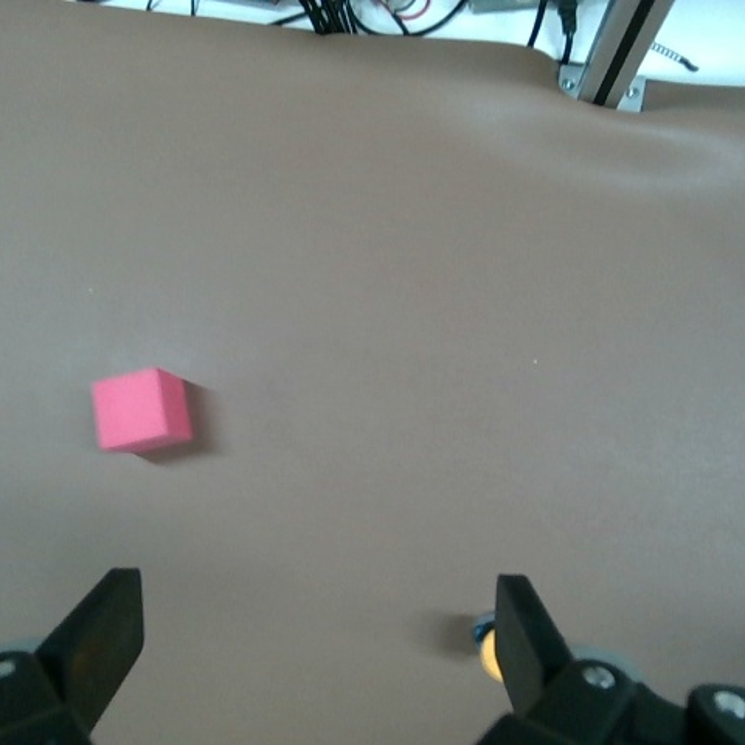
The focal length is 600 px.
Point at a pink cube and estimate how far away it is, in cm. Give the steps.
Position in the image: (140, 407)
Edge pixels: (94, 417), (187, 404)
Size in pixels = sqrt((187 - 94)**2 + (417 - 404)**2) = 94 px
Physical size ~ 7.8 cm
Depth = focal length * physical size / size in pixels = 600 * 7.8 / 94 = 49.8 cm
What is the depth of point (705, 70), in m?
0.56
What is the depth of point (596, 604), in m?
0.50
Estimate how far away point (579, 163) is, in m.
0.56
